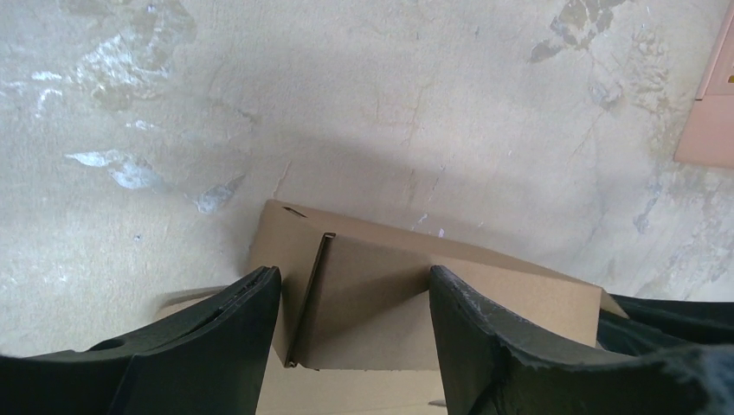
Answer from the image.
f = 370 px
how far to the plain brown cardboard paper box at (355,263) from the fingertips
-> 1.3 cm
